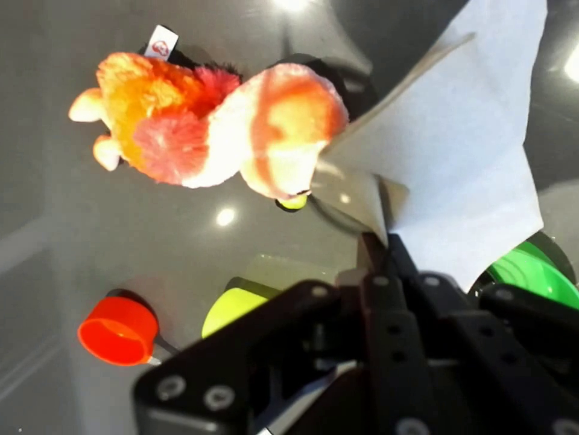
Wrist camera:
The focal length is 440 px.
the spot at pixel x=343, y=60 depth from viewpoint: 12 in
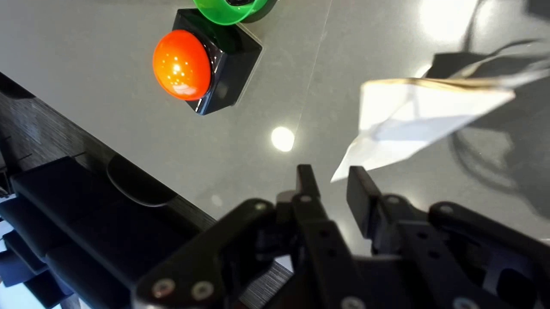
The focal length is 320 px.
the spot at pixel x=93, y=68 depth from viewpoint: 27 in
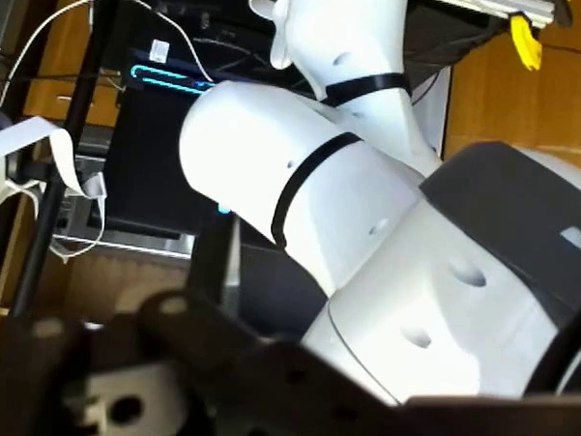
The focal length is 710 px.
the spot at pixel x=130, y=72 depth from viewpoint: 48 in
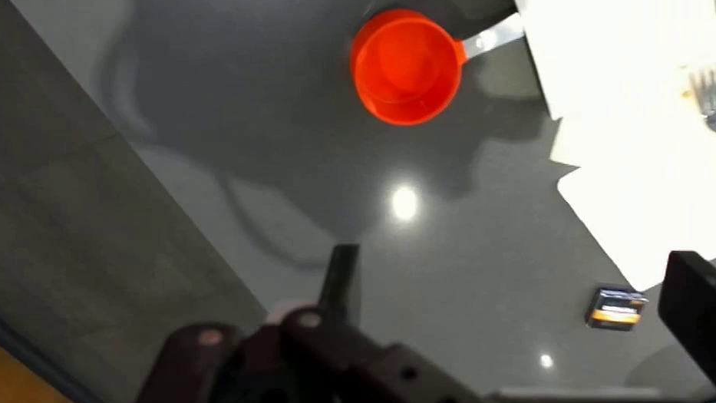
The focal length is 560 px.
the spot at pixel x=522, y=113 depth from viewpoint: 17 in
